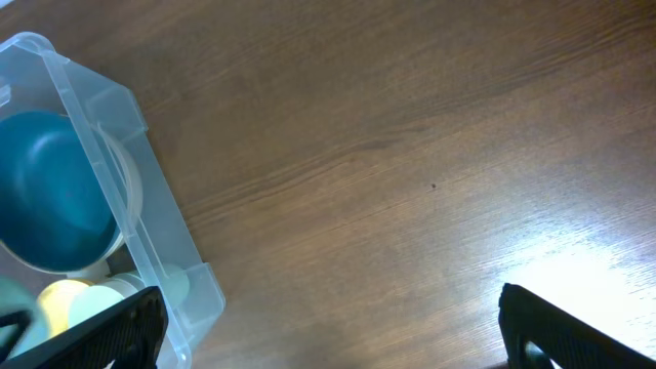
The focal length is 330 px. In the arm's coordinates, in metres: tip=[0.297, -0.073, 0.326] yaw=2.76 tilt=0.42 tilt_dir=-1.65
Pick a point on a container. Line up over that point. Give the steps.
Container: at (39, 67)
Where the gripper would land: (361, 204)
Offset right in the picture ≈ -0.350 m
Offset up in the picture ≈ 0.155 m
Picture right, in the arm's axes = (cos(yaw), sin(yaw)) = (cos(2.76), sin(2.76)) = (-0.928, 0.372)
Picture up, in the arm's axes = (-sin(yaw), cos(yaw)) = (-0.372, -0.928)
Move = offset right · picture right + offset up · picture up = -0.350 · (-0.928, 0.372) + 0.155 · (-0.372, -0.928) = (0.267, -0.274) m
Target = tip + move = (0.297, -0.073) + (0.267, -0.274) = (0.564, -0.347) m
Length of the move = √(0.267² + (-0.274)²) = 0.383 m
Lined up to begin with (within 0.02 m)? 0.383 ≥ 0.02, so no
